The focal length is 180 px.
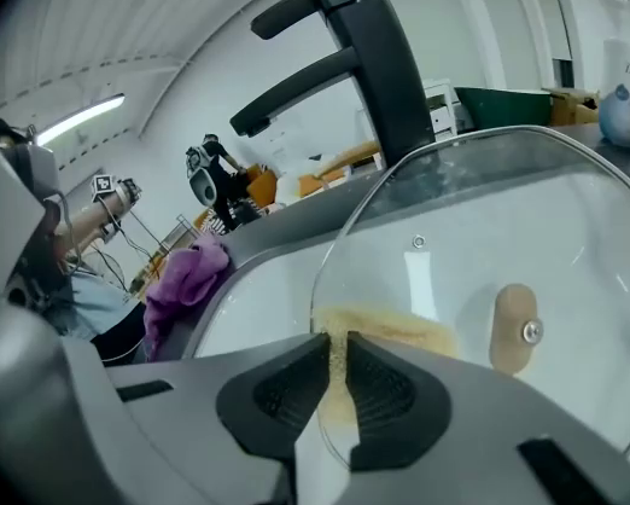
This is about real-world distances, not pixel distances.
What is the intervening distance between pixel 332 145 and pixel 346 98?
65.6 cm

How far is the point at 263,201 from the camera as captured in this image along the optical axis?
257.8 cm

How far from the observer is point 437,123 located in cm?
135.2

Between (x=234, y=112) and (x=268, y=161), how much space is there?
90.7 centimetres

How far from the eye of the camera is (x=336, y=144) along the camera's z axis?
2.261 m

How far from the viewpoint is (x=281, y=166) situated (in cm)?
233.7

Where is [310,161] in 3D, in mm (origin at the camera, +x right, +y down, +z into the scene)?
(-76, -1156, 2169)

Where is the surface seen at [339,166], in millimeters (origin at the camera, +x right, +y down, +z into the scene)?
(90, -335, 656)

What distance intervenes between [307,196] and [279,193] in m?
0.362

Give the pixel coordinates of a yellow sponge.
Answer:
[394, 328]

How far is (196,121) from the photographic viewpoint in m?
2.388

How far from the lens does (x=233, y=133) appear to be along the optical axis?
96.66 inches

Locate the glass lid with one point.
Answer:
[566, 247]

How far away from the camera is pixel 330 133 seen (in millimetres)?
2177

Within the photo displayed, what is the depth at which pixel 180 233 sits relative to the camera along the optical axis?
3.376m
